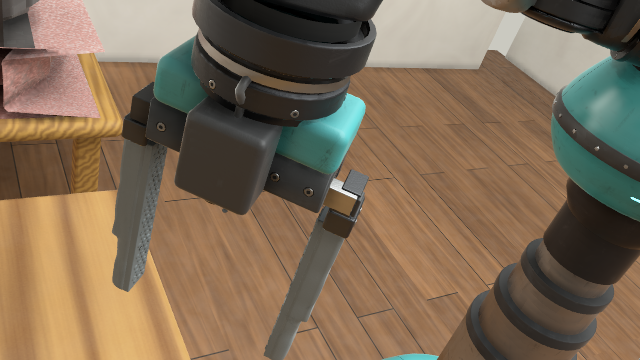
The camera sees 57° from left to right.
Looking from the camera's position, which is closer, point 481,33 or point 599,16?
point 599,16

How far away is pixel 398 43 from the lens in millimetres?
3050

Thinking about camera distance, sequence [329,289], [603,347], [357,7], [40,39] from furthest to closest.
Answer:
[603,347] → [329,289] → [40,39] → [357,7]

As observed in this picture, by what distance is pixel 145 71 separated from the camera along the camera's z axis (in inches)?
94.52

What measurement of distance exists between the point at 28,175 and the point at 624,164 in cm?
164.8

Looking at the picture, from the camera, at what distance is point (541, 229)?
7.504 feet

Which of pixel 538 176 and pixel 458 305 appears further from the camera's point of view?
pixel 538 176

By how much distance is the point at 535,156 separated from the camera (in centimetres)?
277.6

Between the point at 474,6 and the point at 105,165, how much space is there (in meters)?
2.155

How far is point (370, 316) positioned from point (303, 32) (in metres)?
1.548

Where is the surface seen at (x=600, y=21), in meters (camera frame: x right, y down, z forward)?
(0.262, -0.148, 0.546)

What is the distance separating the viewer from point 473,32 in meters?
3.256

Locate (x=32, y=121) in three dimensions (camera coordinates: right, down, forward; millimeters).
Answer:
(-666, -135, 1356)

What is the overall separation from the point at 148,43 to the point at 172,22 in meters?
0.132

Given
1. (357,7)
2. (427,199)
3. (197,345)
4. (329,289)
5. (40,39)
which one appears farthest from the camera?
(427,199)

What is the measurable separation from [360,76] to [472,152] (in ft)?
2.282

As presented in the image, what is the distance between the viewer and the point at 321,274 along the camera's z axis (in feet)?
0.897

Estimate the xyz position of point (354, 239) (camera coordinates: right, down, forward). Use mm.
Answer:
(113, 196, 1926)

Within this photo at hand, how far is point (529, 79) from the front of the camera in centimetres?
358.3

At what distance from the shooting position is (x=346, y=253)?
6.105ft

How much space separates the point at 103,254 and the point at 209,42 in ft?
1.366

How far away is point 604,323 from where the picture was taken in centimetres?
194.1

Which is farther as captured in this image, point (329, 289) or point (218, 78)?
point (329, 289)
